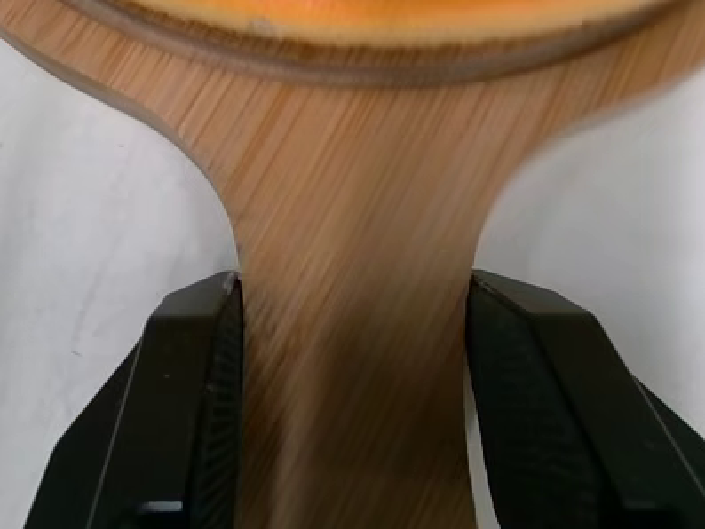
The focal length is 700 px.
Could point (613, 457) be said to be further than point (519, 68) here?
No

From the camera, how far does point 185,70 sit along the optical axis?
0.328 ft

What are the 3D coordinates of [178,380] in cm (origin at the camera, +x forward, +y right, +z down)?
(6.8, -1.7, 1.1)

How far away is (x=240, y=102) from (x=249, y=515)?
0.184 ft

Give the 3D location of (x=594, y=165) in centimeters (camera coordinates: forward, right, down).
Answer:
(11.8, 4.0, -1.7)

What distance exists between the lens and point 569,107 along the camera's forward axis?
0.103 meters

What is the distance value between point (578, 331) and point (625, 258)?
1.91 inches

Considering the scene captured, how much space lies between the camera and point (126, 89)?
0.325 feet

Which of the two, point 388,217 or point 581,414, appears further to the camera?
point 388,217

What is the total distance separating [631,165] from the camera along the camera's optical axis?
0.120 meters

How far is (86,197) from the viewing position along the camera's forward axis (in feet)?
0.370

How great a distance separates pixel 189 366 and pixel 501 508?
0.131ft

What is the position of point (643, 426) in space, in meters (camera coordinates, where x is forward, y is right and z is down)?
(0.067, 0.027, 0.015)

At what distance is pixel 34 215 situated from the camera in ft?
0.367

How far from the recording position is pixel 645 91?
0.105 m

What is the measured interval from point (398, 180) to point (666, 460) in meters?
0.049

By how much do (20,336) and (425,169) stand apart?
69mm

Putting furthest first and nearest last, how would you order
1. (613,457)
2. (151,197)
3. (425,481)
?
(151,197) → (425,481) → (613,457)

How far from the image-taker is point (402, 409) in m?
0.092

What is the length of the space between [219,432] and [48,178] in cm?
6.5

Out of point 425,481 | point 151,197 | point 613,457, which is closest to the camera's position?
point 613,457

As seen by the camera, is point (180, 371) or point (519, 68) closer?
point (180, 371)

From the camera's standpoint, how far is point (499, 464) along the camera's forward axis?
3.27 inches
